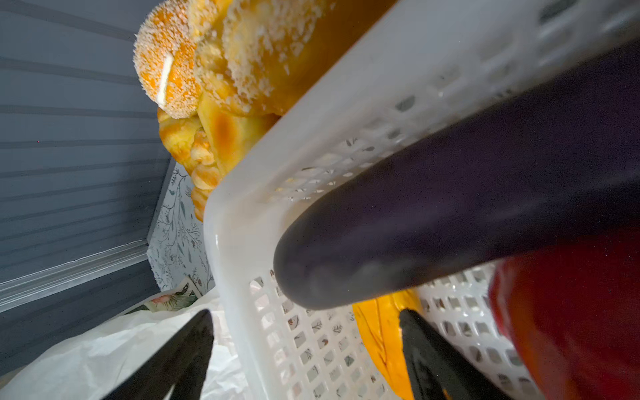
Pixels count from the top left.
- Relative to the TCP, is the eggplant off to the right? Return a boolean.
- True
